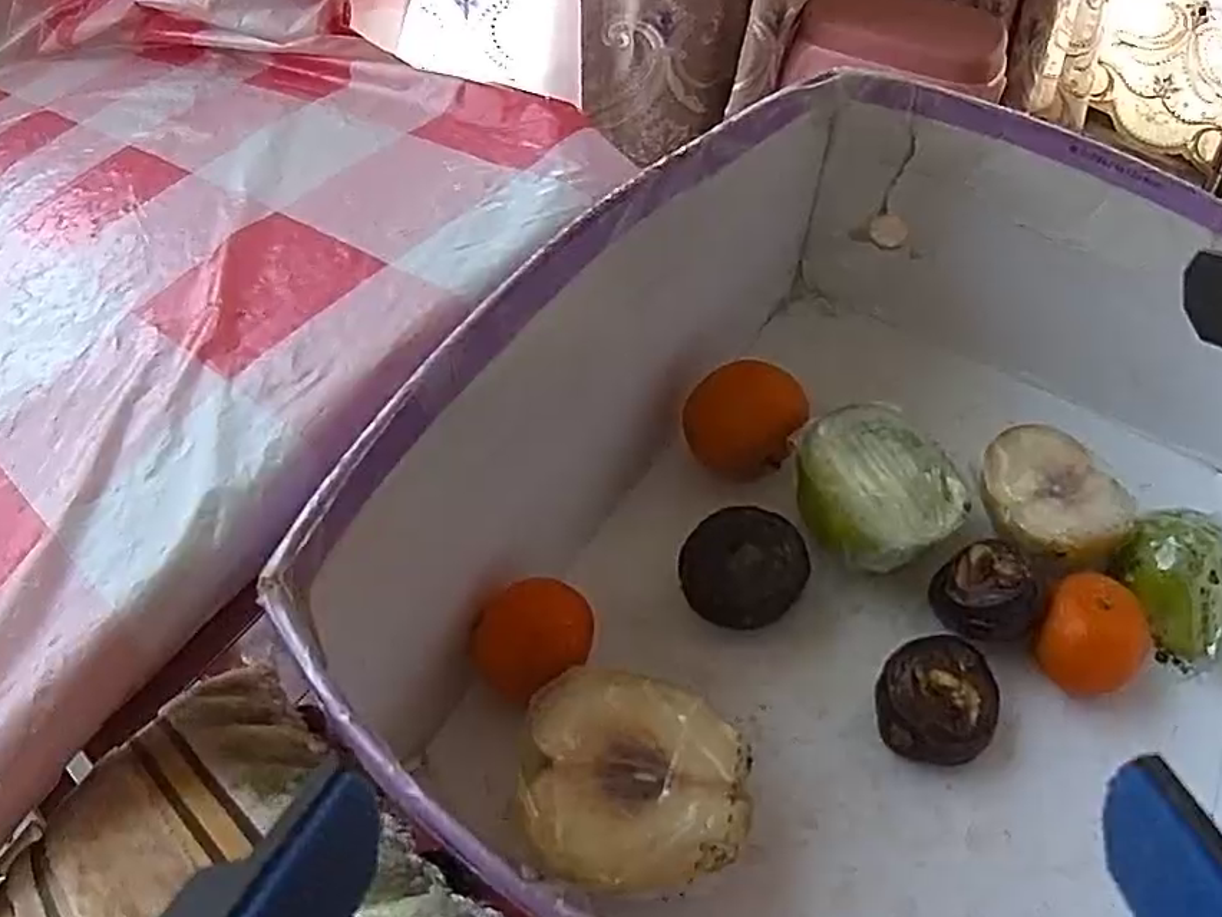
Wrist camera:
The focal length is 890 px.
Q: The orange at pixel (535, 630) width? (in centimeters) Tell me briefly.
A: The orange at pixel (535, 630) measures 3.7 centimeters across.
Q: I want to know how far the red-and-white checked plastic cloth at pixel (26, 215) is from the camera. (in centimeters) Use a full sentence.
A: Seen from the camera, the red-and-white checked plastic cloth at pixel (26, 215) lies at a depth of 22.4 centimeters.
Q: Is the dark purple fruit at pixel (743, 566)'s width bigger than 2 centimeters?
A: Yes
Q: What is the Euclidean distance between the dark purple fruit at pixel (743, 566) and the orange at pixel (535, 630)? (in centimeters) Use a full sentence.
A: The direct distance between the dark purple fruit at pixel (743, 566) and the orange at pixel (535, 630) works out to 6.9 centimeters.
